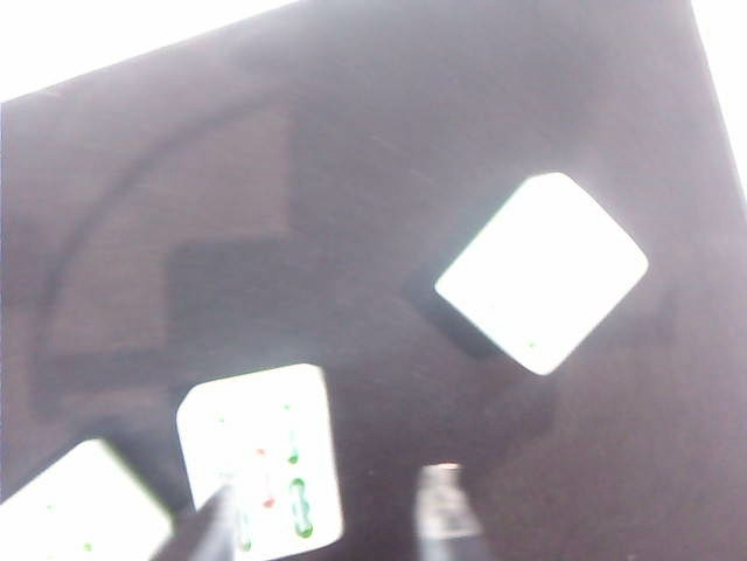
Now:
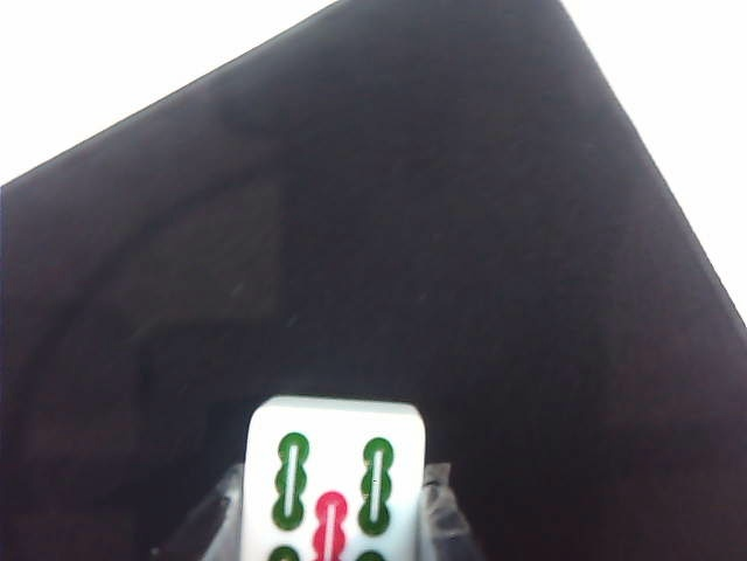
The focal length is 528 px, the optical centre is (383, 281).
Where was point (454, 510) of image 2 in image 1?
on the gripper
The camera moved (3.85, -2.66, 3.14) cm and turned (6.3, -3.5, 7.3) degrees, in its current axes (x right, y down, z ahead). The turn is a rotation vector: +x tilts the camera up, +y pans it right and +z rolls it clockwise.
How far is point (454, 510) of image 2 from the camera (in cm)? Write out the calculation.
Match in image 1: it moves with the camera, so can't triangulate
Depth ≈ 8.4 cm
